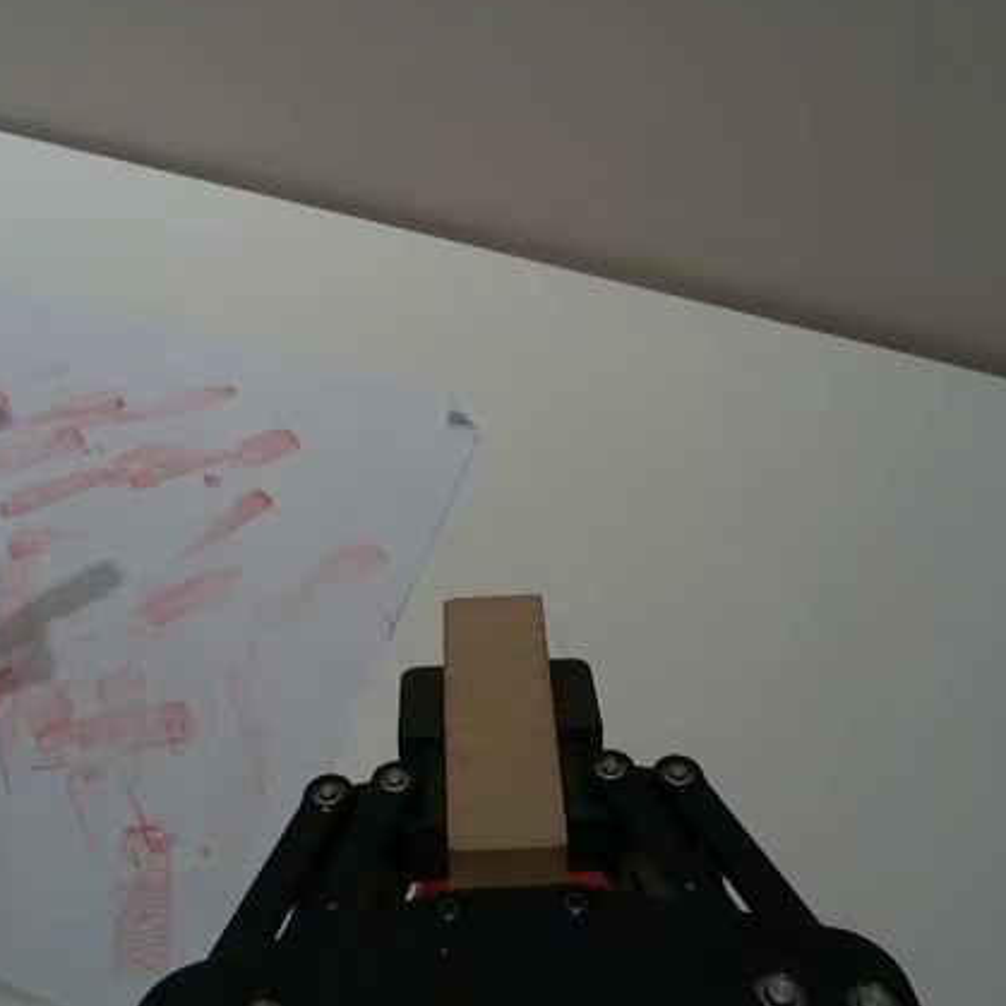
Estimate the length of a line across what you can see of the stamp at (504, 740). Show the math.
True size ≈ 1.7 cm
Endpoints: (444, 743), (557, 738)
Size in the image = √((557 - 444)² + (743 - 738)²) = 113 px
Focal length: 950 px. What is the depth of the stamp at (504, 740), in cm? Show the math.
Depth = focal length × true size / size in the image = 950 × 1.7 / 113 = 14.3 cm
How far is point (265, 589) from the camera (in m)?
0.286
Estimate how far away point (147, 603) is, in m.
0.282
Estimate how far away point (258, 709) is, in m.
0.262
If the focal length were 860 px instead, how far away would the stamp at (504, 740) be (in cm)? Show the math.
Depth = focal length × true size / size in the image = 860 × 1.7 / 113 = 12.9 cm
